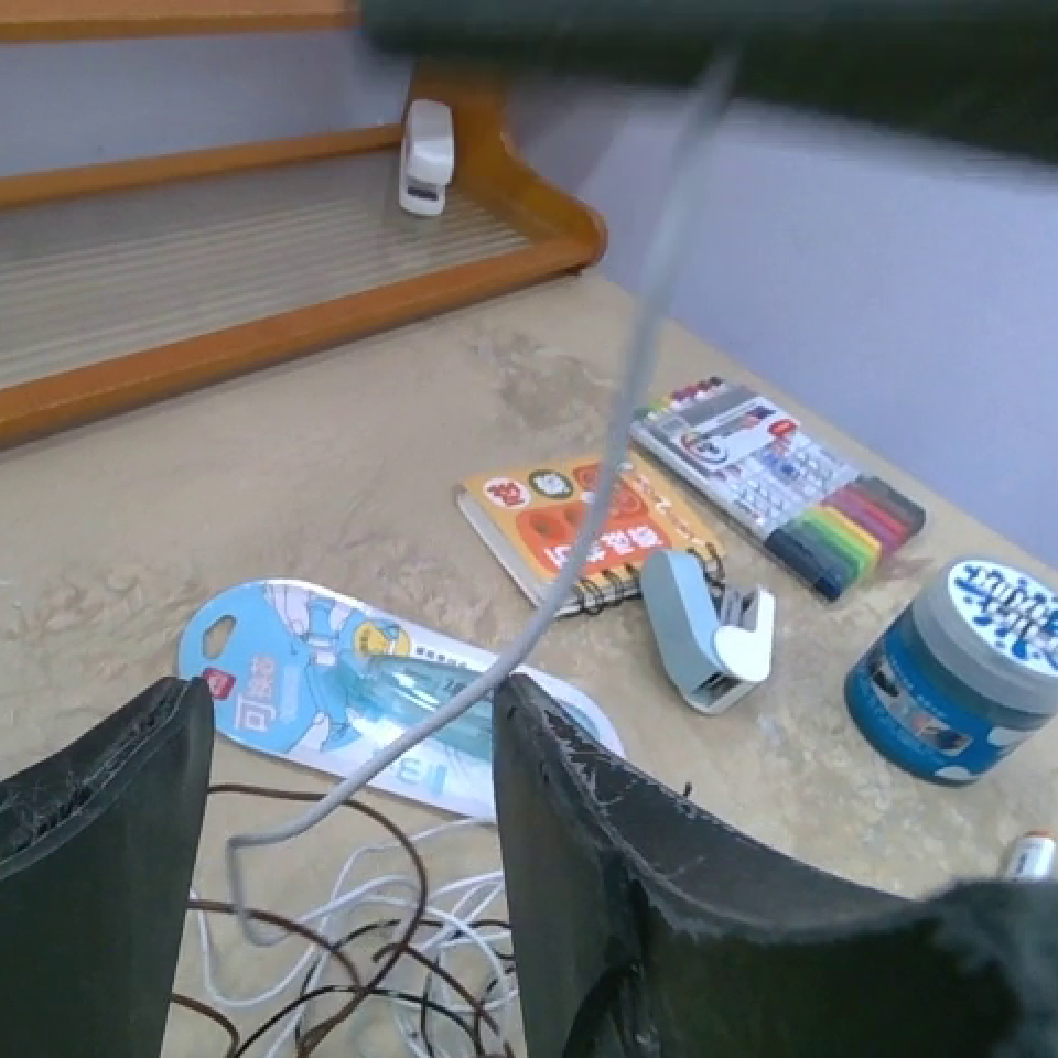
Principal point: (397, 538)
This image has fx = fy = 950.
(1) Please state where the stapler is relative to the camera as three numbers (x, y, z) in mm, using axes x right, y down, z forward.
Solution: [122, 36, 373]
